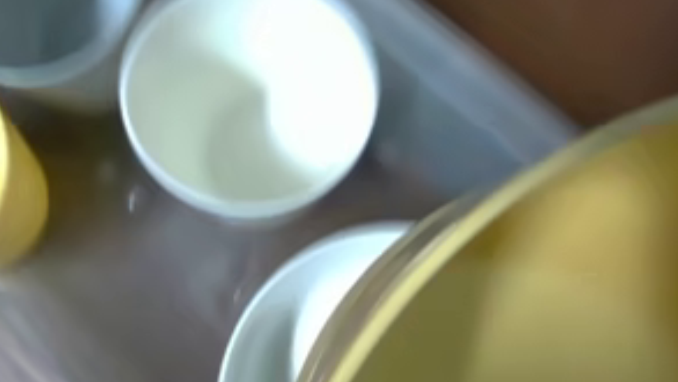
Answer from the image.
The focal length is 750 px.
the point at (637, 371) z distance from camera (centimetres): 13.5
the point at (406, 151) behind the point at (517, 380) (depth) (centimetres): 18.0
camera-to-point at (489, 332) distance (centimetres): 12.8
the point at (91, 216) depth (centimetres): 29.8
straight-line distance the point at (232, 313) to the point at (91, 216) (centimetres): 7.0
